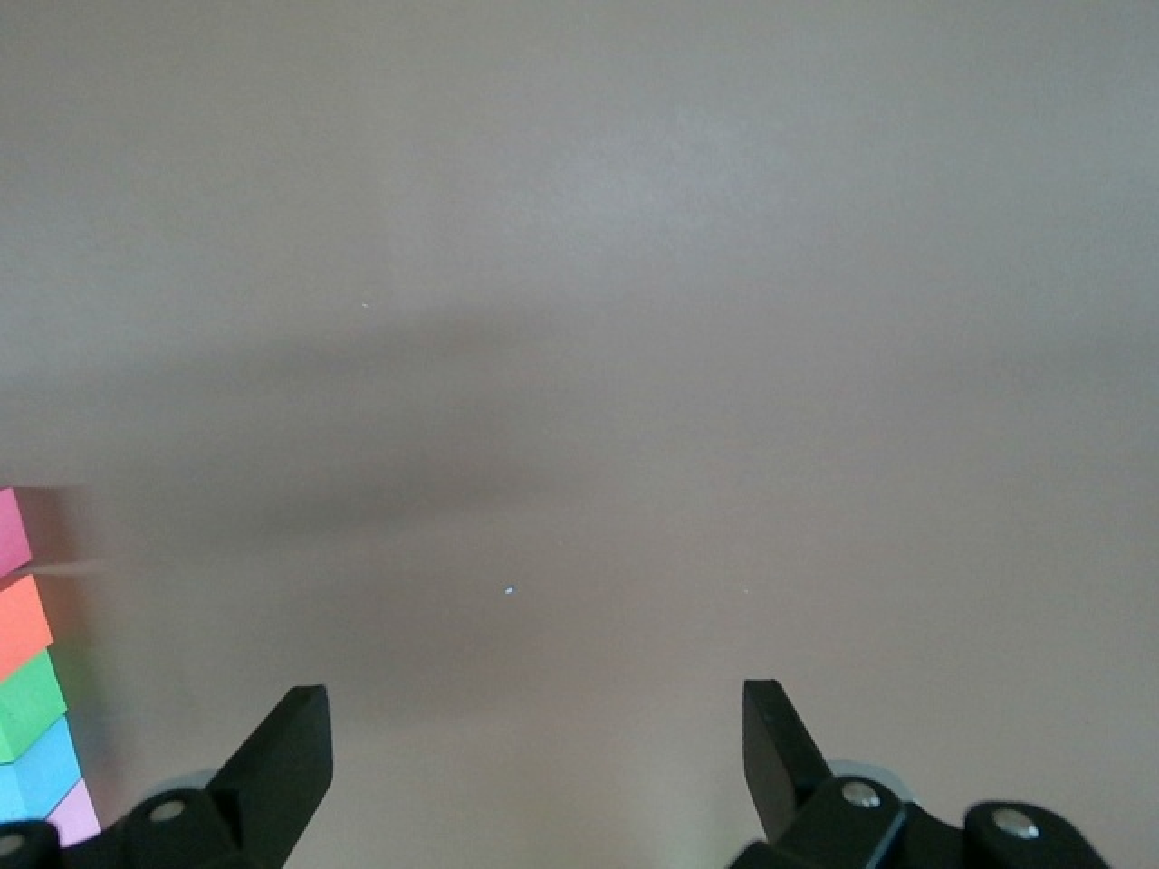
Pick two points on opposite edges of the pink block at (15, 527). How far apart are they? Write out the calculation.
Actual span ~ 5.5 cm
Edge pixels: (15, 496), (15, 569)
Apparent span = 569 - 496 = 73 px
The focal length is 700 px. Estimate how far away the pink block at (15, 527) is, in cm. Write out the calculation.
Distance from the camera = focal length * actual span / apparent span = 700 * 5.5 / 73 = 52.7 cm
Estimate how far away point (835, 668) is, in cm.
60.8
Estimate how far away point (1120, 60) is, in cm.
49.2
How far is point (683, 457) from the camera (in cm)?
55.0
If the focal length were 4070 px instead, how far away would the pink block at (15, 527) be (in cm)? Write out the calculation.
Distance from the camera = focal length * actual span / apparent span = 4070 * 5.5 / 73 = 306.6 cm
